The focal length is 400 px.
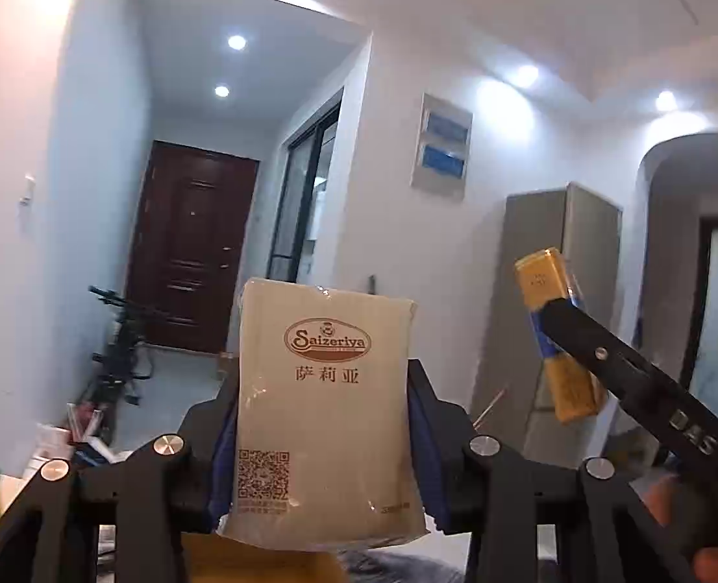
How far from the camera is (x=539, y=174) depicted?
2.207m

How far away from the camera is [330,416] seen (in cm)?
9.4

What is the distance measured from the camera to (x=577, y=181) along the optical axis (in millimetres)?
2388

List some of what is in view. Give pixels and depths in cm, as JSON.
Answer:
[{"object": "beige Saizeriya packet", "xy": [324, 412], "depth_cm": 9.4}]

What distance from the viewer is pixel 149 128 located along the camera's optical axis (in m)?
3.165

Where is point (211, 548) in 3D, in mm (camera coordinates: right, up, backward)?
(-193, -360, -439)

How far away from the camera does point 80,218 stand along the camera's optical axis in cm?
172.1

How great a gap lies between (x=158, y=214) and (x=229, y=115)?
51.10 inches

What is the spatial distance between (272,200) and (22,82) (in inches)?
110.74

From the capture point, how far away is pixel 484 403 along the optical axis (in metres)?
2.032

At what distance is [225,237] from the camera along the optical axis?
13.401ft

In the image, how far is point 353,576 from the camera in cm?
49.0

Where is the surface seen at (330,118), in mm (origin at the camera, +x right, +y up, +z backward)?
(-175, 1114, -2407)

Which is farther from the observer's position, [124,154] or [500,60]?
[124,154]

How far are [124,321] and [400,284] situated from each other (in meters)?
1.566

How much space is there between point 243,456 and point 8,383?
1.560 metres

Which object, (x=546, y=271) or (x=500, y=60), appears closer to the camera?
(x=546, y=271)

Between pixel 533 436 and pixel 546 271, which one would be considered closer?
pixel 546 271
